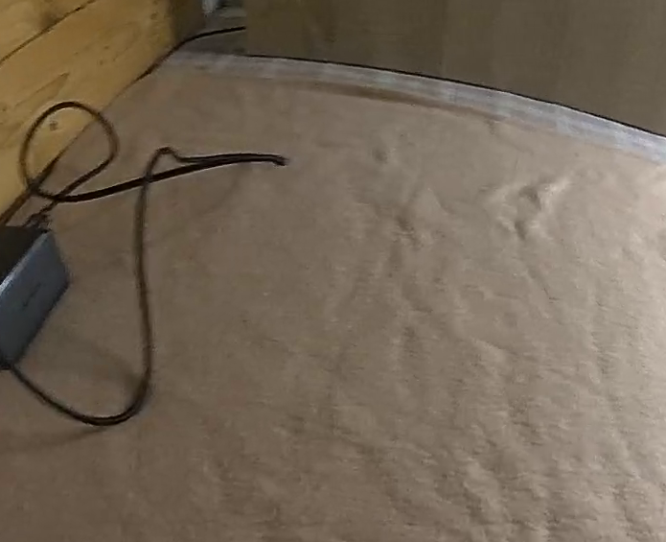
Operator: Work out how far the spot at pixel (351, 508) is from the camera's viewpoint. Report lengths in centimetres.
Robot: Close to 21.5 centimetres.
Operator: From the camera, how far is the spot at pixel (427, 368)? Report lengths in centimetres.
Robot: The camera is 26.4 centimetres from the spot at pixel (427, 368).
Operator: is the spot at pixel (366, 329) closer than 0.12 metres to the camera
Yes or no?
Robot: no
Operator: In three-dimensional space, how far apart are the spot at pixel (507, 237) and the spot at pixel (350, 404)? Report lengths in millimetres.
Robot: They're about 146 millimetres apart.
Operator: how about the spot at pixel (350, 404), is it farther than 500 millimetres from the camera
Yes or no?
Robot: no
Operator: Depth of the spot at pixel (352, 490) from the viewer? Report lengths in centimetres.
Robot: 22.1 centimetres.
